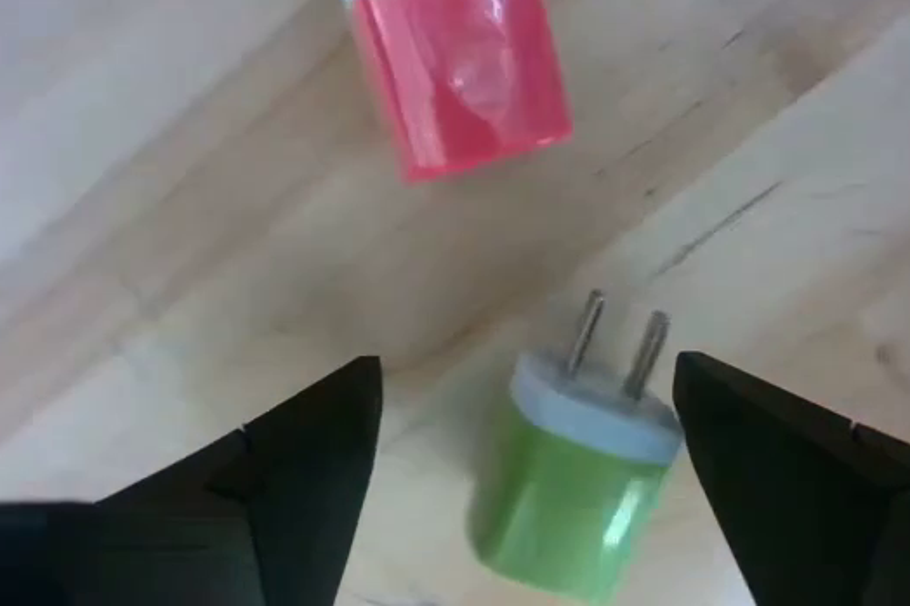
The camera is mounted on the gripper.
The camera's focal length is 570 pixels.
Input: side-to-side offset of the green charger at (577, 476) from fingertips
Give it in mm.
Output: 5 millimeters right
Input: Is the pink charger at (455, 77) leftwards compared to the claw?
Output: yep
